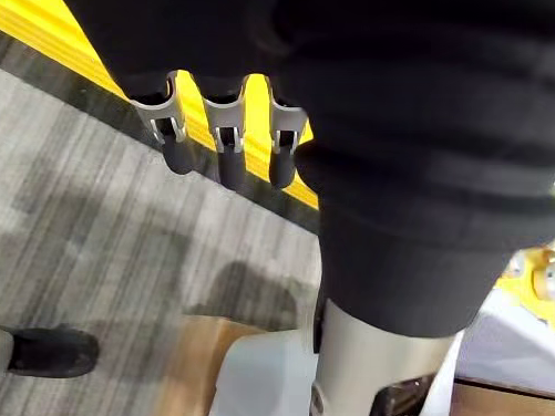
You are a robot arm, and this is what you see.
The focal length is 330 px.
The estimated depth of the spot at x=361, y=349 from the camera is 8 centimeters.
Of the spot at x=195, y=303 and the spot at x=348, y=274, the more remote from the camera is the spot at x=195, y=303.
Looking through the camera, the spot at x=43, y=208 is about 53 centimeters away.
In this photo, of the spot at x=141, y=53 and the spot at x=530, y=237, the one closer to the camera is the spot at x=530, y=237.
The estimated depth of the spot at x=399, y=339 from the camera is 7 centimeters.
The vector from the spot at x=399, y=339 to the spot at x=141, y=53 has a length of 9 centimeters.
